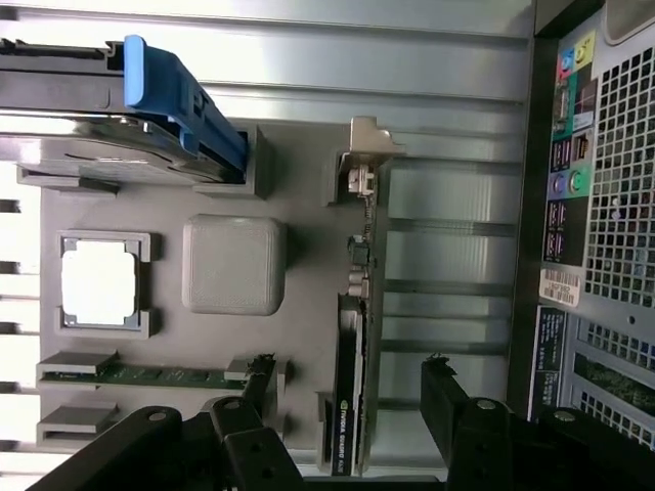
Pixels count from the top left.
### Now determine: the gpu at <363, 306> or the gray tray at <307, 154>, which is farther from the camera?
The gray tray.

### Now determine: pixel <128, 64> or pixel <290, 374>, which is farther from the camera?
Pixel <290, 374>.

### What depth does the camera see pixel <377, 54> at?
25.3 cm.

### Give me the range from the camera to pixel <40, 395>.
26.1 cm.

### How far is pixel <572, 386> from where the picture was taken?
24.1 cm.

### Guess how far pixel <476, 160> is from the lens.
25.6 cm.

